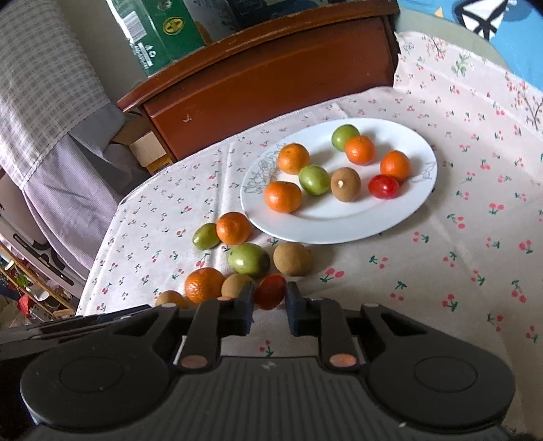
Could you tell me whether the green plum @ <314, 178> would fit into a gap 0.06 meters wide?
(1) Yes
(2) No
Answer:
1
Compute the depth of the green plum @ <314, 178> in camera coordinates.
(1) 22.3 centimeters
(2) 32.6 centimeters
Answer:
1
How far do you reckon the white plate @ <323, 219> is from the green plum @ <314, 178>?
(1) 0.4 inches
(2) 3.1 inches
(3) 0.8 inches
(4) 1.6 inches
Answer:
4
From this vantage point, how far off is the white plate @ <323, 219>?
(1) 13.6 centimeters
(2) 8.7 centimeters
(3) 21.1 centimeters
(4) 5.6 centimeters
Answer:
3
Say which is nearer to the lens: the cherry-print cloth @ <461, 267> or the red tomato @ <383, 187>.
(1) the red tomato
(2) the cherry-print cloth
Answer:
2
